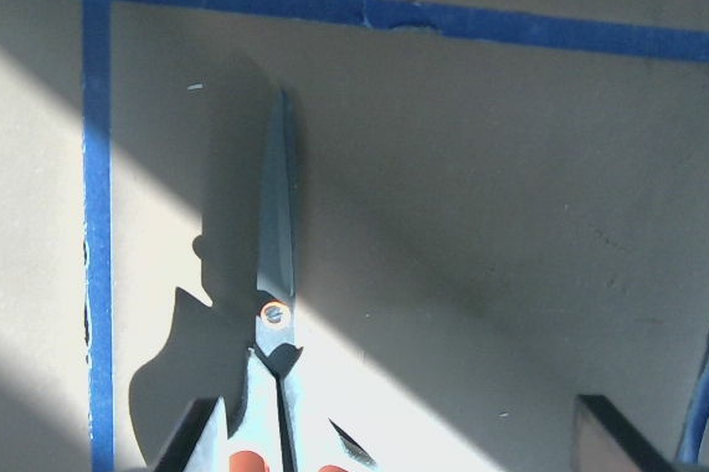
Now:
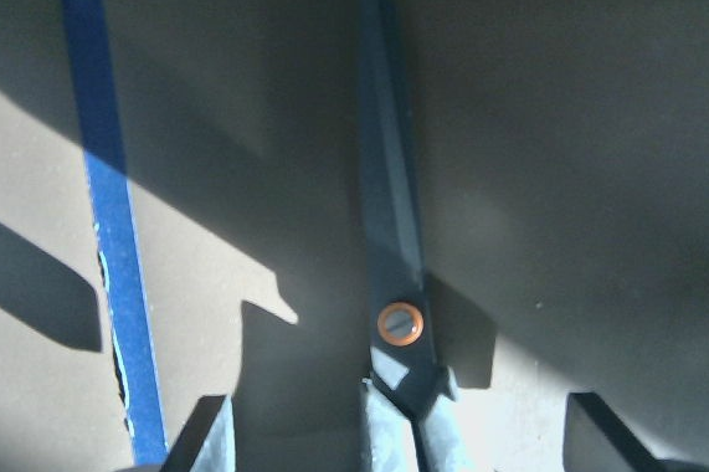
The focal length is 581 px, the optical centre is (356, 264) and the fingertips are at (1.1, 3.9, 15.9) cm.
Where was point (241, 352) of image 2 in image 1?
[172, 320]
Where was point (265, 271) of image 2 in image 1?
[194, 269]
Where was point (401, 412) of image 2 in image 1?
[270, 371]
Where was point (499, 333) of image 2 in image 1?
[341, 330]
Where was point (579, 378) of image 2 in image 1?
[389, 365]
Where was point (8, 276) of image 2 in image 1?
[19, 250]
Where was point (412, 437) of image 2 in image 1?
[276, 389]
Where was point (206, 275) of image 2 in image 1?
[155, 266]
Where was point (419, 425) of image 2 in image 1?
[280, 381]
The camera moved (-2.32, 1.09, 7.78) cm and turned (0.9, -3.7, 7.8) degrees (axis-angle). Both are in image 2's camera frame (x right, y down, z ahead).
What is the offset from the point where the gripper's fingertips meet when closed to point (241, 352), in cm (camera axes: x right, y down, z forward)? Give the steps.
In image 1: (172, 320)
Lens distortion: small, but the point shifts too little to triangulate reliably
Estimated depth ≈ 14.8 cm
Right of the camera = (x - centre x) · depth / focal length = (241 - 356) · 14.8 / 581 = -2.9 cm
Down from the camera = (y - centre y) · depth / focal length = (352 - 264) · 14.8 / 581 = 2.2 cm
Offset = (right, down, depth) - fingertips = (-2.9, 2.2, 14.8) - (1.1, 3.9, 15.9) = (-4.0, -1.7, -1.1) cm
Between the fingers? no
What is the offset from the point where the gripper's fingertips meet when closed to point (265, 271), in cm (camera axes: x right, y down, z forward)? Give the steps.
In image 1: (194, 269)
Lens distortion: small
Without the rotation = (194, 269) rotated by (-0.9, 3.7, -7.8) degrees = (236, 297)
Shift in x = 236 - 265 = -29 px
Pixels from centre = 236 - 356 = -120 px
Depth = (focal length · move right - pixels from centre · move ahead) / shift = (581 · (-2.32) - (-120) · 7.78) / (-29) = (-1347.92 - (-933.6)) / (-29) = -414.32 / (-29) = 14.3 cm
Right of the camera = (x - centre x) · depth / focal length = (265 - 356) · 14.3 / 581 = -2.2 cm
Down from the camera = (y - centre y) · depth / focal length = (271 - 264) · 14.3 / 581 = 0.2 cm
Offset = (right, down, depth) - fingertips = (-2.2, 0.2, 14.3) - (1.1, 3.9, 15.9) = (-3.3, -3.7, -1.6) cm
Between the fingers? no
